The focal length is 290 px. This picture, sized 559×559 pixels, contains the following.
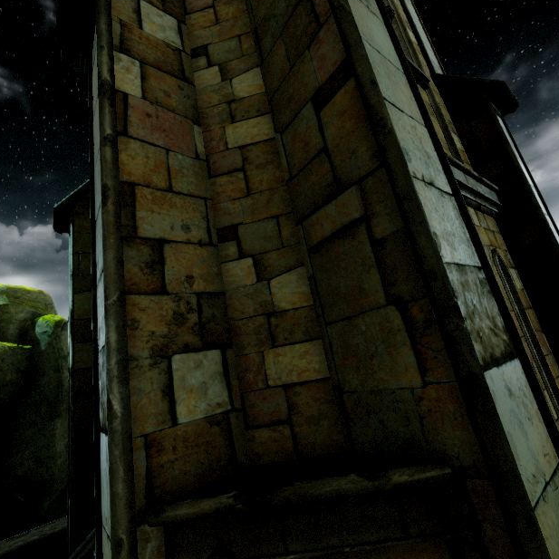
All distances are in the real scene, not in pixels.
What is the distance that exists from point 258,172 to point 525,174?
486cm

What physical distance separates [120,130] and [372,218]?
196cm

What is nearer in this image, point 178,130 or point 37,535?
point 178,130

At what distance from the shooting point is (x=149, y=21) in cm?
277

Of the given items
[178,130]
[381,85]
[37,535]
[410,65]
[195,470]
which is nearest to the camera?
[195,470]

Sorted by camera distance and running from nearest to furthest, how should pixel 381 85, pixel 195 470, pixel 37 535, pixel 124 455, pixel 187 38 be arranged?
pixel 124 455
pixel 195 470
pixel 381 85
pixel 187 38
pixel 37 535

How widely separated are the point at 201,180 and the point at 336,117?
47.0 inches

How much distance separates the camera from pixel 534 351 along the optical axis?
358 cm

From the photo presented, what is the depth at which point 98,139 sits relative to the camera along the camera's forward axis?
8.11ft

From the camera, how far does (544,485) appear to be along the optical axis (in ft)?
4.43

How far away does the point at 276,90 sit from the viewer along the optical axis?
8.39 ft

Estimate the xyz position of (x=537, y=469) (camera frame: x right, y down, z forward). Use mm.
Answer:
(1218, 900, 1359)

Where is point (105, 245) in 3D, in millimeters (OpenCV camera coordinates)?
(-1101, -214, 1833)

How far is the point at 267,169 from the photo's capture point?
2.48m

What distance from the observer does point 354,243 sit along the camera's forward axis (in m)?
1.86

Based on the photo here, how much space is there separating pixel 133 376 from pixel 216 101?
2489 millimetres

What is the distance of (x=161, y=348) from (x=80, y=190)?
5528 mm

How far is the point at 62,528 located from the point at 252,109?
283 inches

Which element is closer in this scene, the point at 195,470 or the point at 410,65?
the point at 195,470

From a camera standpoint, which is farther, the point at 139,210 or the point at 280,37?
the point at 280,37

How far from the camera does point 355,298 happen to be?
6.03 ft

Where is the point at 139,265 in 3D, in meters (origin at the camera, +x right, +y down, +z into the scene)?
(-0.94, -0.09, 1.93)

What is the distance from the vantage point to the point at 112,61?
2353 mm
